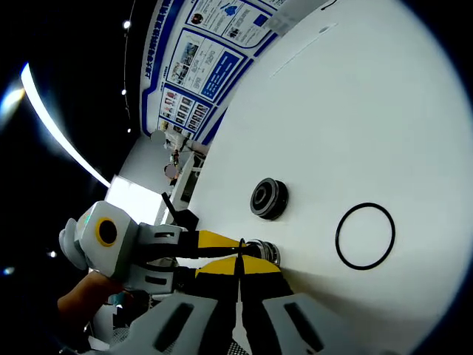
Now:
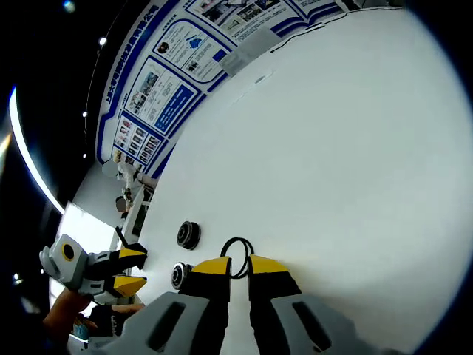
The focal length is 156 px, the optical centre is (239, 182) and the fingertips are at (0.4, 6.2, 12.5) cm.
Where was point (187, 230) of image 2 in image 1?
[271, 192]
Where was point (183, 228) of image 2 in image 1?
[263, 188]
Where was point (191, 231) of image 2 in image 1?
[278, 192]
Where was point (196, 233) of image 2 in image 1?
[284, 196]
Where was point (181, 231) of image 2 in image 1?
[259, 192]
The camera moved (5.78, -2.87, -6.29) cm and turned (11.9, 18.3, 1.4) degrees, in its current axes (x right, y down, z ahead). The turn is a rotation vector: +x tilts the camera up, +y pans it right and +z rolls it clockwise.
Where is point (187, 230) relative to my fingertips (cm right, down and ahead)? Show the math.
In image 1: (271, 192)
Lens distortion: too large to triangulate
Depth: about 21.1 cm
Right of the camera: about -7.5 cm
Down from the camera: about 6.9 cm
Offset = (right, down, depth) - fingertips = (-7.5, 6.9, 21.1) - (0.4, 6.2, 12.5) = (-7.9, 0.7, 8.6) cm
If I closed now, would that point be between the fingertips? no
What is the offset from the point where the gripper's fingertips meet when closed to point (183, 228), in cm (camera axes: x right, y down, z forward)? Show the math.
In image 1: (263, 188)
Lens distortion: too large to triangulate
Depth: about 21.7 cm
Right of the camera: about -8.4 cm
Down from the camera: about 6.8 cm
Offset = (right, down, depth) - fingertips = (-8.4, 6.8, 21.7) - (0.4, 6.2, 12.5) = (-8.8, 0.6, 9.2) cm
If I closed now, would that point be between the fingertips? no
